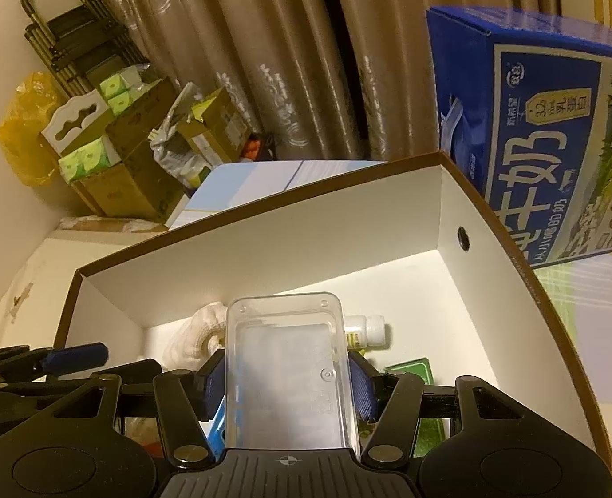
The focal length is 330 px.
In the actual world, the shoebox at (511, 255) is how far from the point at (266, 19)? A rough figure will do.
134 cm
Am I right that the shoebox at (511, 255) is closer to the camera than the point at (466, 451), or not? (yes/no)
No
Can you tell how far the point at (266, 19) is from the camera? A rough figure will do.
110 cm
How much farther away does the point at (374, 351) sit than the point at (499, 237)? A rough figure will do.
8 cm
